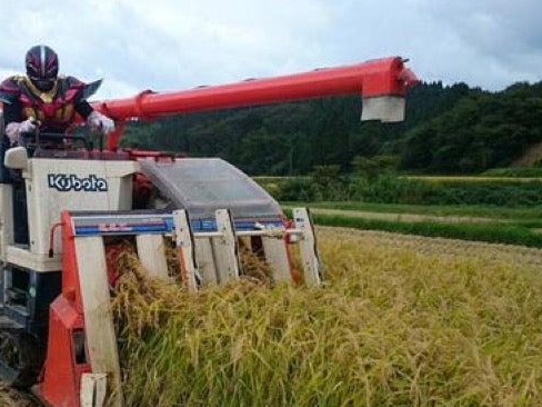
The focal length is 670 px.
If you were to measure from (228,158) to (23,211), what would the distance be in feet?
106

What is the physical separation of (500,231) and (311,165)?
112ft

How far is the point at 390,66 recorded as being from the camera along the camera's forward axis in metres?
3.79

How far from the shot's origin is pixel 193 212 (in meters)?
4.89

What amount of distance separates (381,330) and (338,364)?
1.39 feet

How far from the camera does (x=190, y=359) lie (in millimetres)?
3562

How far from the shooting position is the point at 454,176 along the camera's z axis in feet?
160

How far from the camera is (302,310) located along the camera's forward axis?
3777 millimetres

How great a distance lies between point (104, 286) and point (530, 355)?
253cm

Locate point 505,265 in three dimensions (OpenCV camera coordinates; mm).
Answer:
(2010, 531, 5905)

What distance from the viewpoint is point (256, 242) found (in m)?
5.39

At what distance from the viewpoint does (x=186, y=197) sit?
4998 millimetres

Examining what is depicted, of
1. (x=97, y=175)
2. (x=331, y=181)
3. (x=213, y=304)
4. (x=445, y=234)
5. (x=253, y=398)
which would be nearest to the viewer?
(x=253, y=398)

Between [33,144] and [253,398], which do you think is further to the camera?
[33,144]

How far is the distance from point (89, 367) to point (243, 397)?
1289 millimetres

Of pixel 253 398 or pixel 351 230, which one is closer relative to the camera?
pixel 253 398

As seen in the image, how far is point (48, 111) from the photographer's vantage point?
5774mm

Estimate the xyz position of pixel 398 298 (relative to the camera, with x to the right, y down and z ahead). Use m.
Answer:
(0.80, 0.60, 4.31)

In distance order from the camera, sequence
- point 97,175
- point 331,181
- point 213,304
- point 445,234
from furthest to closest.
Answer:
point 331,181 > point 445,234 > point 97,175 > point 213,304

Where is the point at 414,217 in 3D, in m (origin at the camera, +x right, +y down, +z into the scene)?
(4.90, 0.48, 23.31)

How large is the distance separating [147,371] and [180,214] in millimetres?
1098

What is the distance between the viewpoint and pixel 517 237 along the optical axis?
53.1ft

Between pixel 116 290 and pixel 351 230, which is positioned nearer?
pixel 116 290
